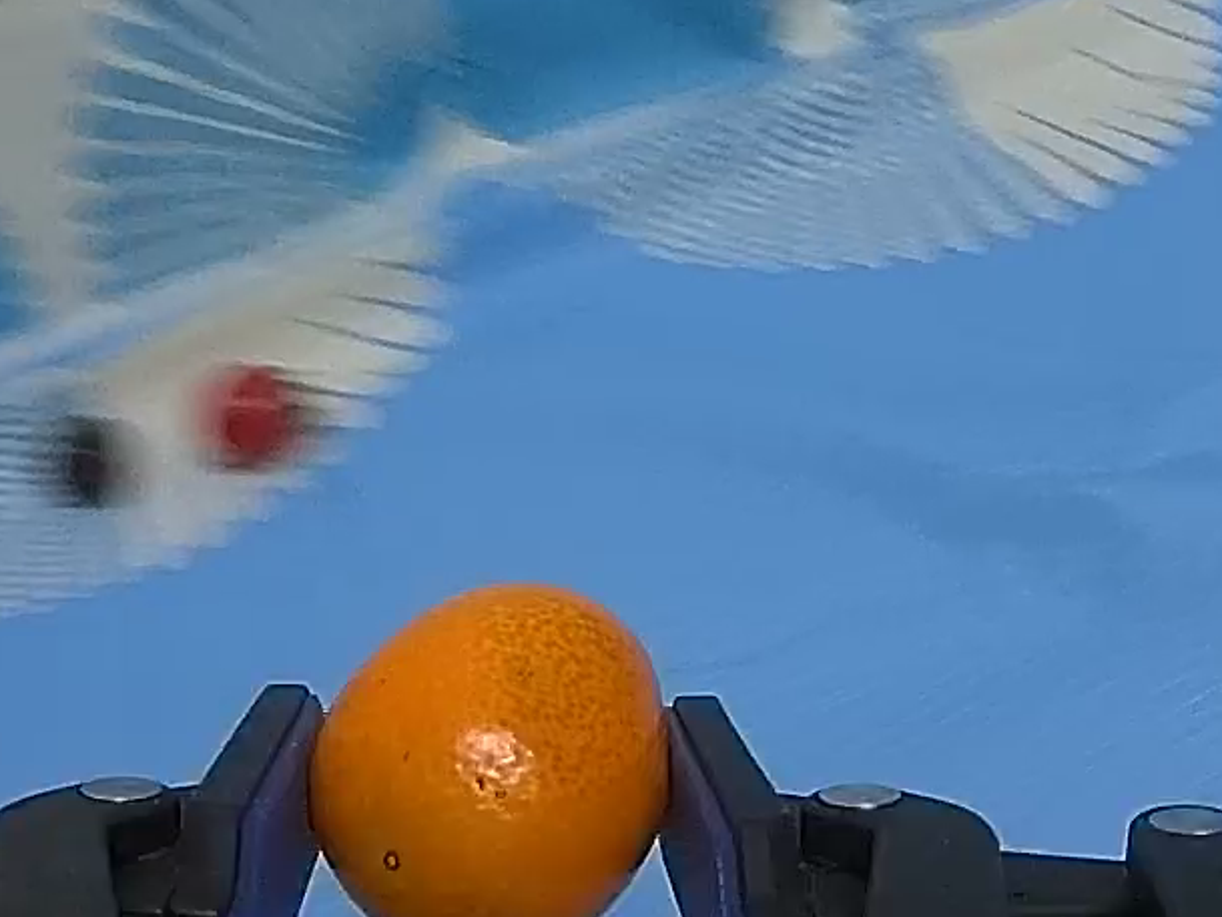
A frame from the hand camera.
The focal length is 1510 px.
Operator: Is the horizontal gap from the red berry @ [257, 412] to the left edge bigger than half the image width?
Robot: No.
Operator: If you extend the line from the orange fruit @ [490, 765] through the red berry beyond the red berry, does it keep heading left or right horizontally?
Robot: Left.
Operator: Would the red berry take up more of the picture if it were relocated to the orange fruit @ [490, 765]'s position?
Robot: Yes.
